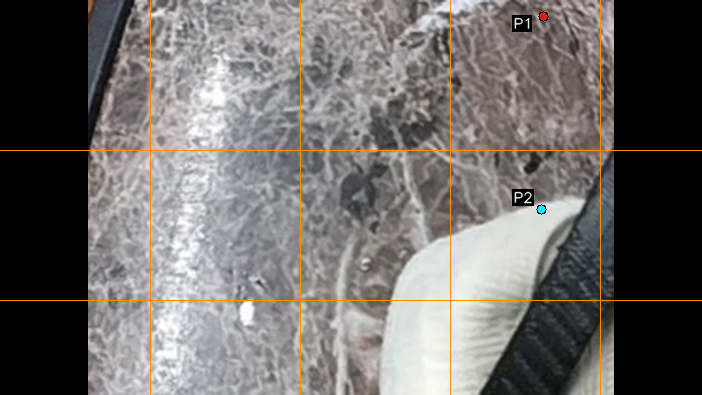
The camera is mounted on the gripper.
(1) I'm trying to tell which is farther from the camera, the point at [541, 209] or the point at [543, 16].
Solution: I'd go with the point at [543, 16].
